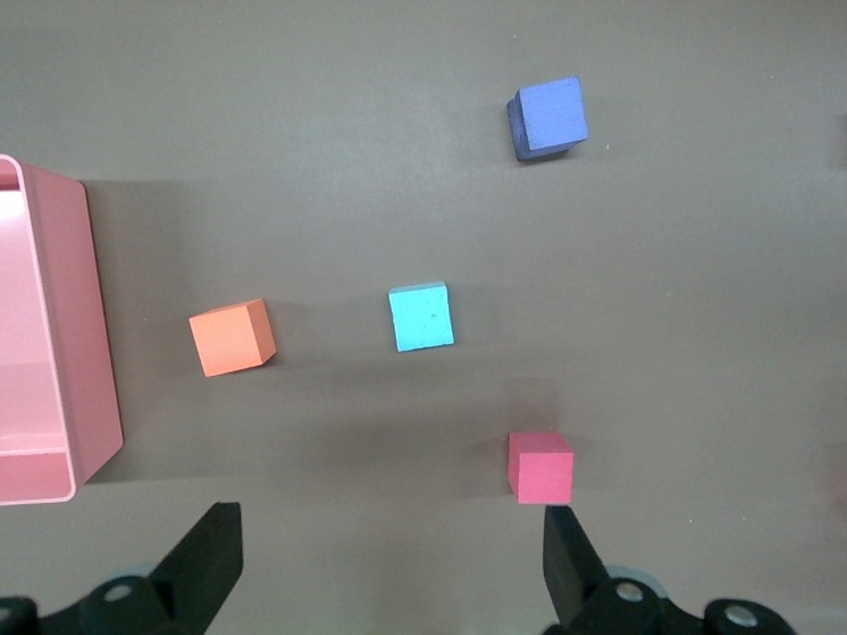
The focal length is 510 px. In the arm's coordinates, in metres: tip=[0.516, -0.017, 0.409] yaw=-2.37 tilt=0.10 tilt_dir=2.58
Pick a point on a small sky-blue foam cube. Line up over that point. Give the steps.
Small sky-blue foam cube: pixel (421, 304)
Where the gripper would land: (408, 320)
Gap right in the picture ≈ 0.014 m
Gap up in the picture ≈ 0.014 m
Picture right, in the arm's axes = (cos(yaw), sin(yaw)) = (cos(-2.37), sin(-2.37)) = (-0.717, -0.697)
Picture up, in the arm's axes = (-sin(yaw), cos(yaw)) = (0.697, -0.717)
Move = gap right * picture right + gap up * picture up = 0.014 * (-0.717, -0.697) + 0.014 * (0.697, -0.717) = (0.000, -0.020) m
New position = tip + move = (0.516, -0.017) + (0.000, -0.020) = (0.516, -0.037) m
Distance to move = sqrt(0.000^2 + (-0.020)^2) = 0.02000 m
Lined up to begin with (within 0.02 m)? 0.02000 >= 0.02, so no
